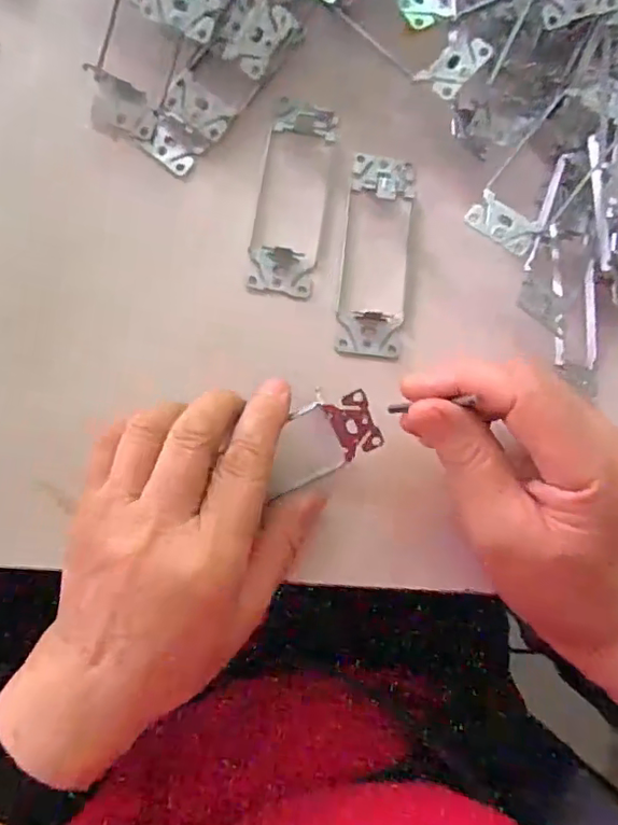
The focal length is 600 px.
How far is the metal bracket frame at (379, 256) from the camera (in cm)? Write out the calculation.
Opposite edges: (383, 156), (364, 358)
Real size ≈ 10.2 cm
Apparent size = √((383 − 364)² + (358 − 156)²) = 203 px
Distance from the camera = focal length × real size / apparent size = 600 × 10.2 / 203 = 30.1 cm
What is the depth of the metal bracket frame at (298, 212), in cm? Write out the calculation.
Opposite edges: (307, 104), (274, 294)
Real size ≈ 9.9 cm
Apparent size = √((307 − 274)² + (294 − 104)²) = 193 px
Distance from the camera = focal length × real size / apparent size = 600 × 9.9 / 193 = 30.8 cm
